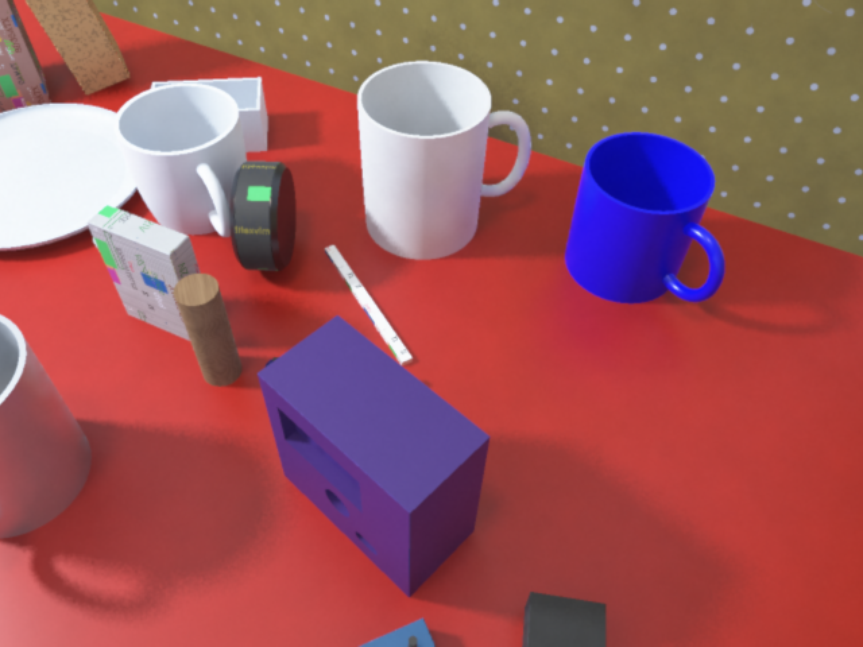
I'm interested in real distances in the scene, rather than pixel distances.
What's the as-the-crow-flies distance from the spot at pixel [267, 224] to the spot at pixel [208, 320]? 0.100m
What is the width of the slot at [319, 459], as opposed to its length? 0.035m
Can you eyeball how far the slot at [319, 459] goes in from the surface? 0.009m
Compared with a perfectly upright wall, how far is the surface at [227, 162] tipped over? 1 degree
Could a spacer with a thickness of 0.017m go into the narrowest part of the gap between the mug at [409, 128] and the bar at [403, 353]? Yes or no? yes
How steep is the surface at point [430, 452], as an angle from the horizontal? 0 degrees
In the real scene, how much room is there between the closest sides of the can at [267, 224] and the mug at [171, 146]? 0.005m
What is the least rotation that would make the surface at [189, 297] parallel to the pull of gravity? 89 degrees
